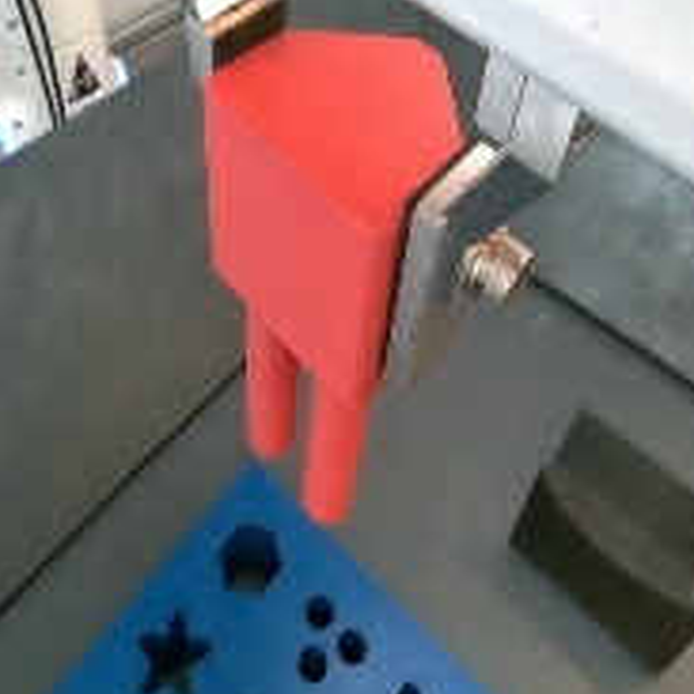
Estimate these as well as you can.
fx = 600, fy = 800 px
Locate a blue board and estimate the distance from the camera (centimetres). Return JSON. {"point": [267, 680], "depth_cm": 35}
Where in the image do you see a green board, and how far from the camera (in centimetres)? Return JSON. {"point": null, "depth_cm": null}
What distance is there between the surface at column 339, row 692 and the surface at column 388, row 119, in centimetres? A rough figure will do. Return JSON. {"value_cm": 29}
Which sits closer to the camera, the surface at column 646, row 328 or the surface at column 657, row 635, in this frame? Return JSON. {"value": "surface at column 657, row 635"}
